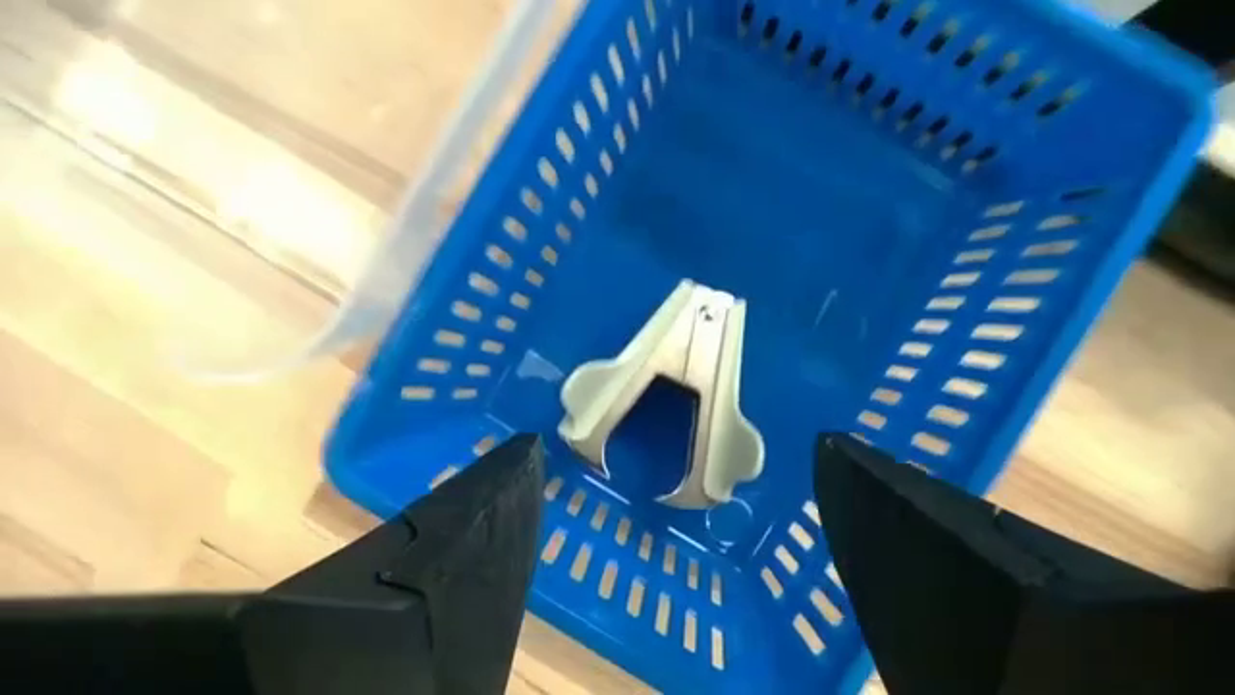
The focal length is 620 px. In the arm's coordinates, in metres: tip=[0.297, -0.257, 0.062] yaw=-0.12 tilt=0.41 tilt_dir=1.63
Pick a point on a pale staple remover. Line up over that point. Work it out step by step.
Pale staple remover: at (713, 367)
Going straight down, the gripper lands at: (686, 431)
Gap right in the image ~ 0.007 m
Gap up in the image ~ 0.016 m
Image right, in the arm's axes = (cos(yaw), sin(yaw)) = (cos(-0.12), sin(-0.12)) = (0.993, -0.120)
Image up, in the arm's axes = (-sin(yaw), cos(yaw)) = (0.120, 0.993)
Move = gap right * image right + gap up * image up = 0.007 * (0.993, -0.120) + 0.016 * (0.120, 0.993) = (0.009, 0.015) m
Target = tip + move = (0.297, -0.257) + (0.009, 0.015) = (0.306, -0.242) m
Length of the move = sqrt(0.009**2 + 0.015**2) = 0.017 m
Lined up to begin with (within 0.02 m)? 0.017 < 0.02, so yes
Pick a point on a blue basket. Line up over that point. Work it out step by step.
Blue basket: at (1004, 290)
Going straight down, the gripper lands at: (686, 431)
Gap right in the image ~ 0.072 m
Gap up in the image ~ 0.033 m
Image right, in the arm's axes = (cos(yaw), sin(yaw)) = (cos(-0.12), sin(-0.12)) = (0.993, -0.120)
Image up, in the arm's axes = (-sin(yaw), cos(yaw)) = (0.120, 0.993)
Move = gap right * image right + gap up * image up = 0.072 * (0.993, -0.120) + 0.033 * (0.120, 0.993) = (0.075, 0.024) m
Target = tip + move = (0.297, -0.257) + (0.075, 0.024) = (0.372, -0.233) m
Length of the move = sqrt(0.075**2 + 0.024**2) = 0.079 m
Lined up to begin with (within 0.02 m)? 0.079 >= 0.02, so no
